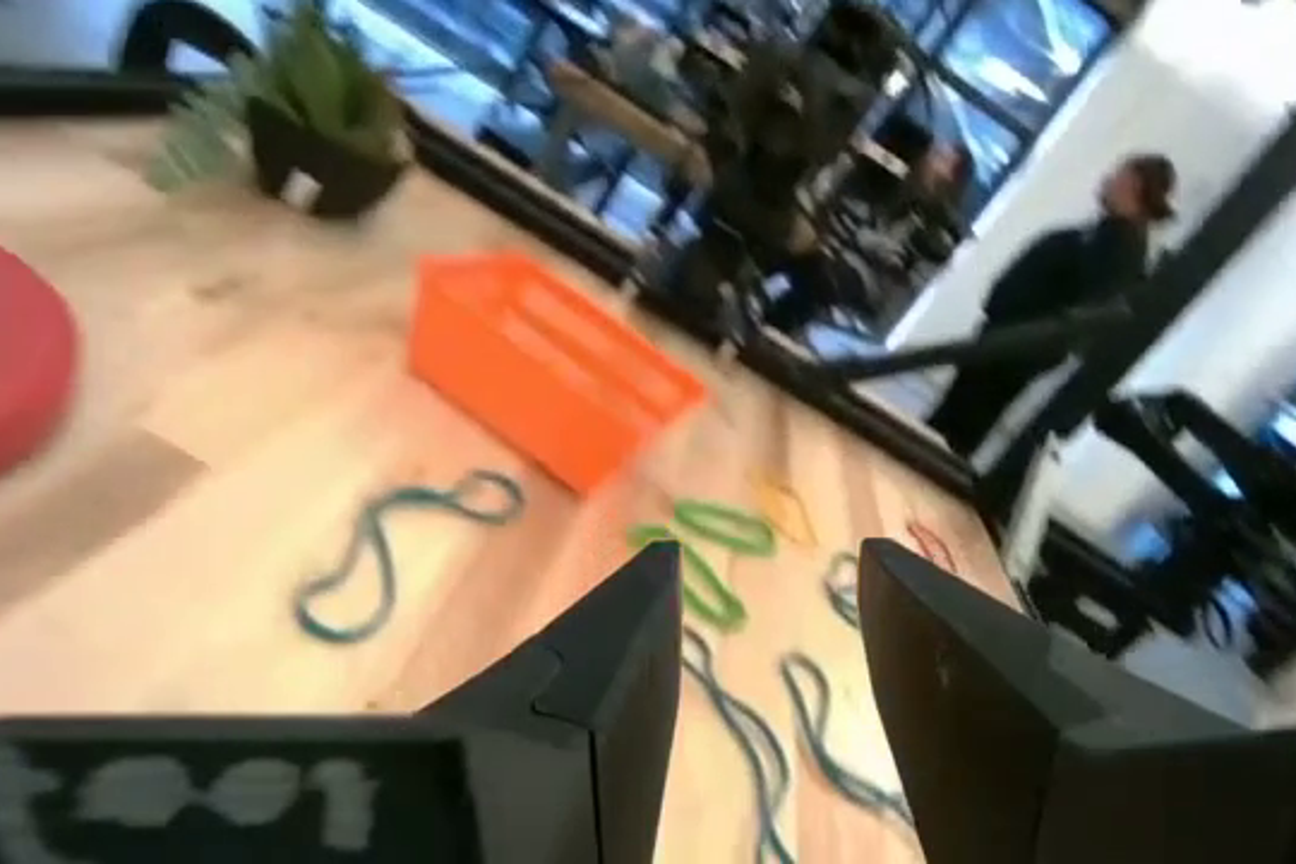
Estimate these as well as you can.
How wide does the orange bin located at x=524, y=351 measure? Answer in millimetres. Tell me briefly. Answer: About 145mm, judging by the image.
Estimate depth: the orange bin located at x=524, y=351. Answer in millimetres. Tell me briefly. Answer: 390mm or so.
